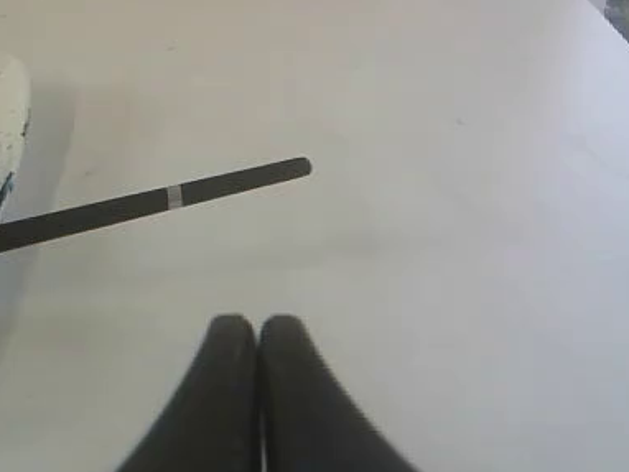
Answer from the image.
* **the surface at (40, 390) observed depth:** 297 mm
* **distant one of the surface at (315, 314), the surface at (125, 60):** The surface at (125, 60)
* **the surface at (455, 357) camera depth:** 315 mm
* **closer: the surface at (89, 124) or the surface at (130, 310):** The surface at (130, 310)
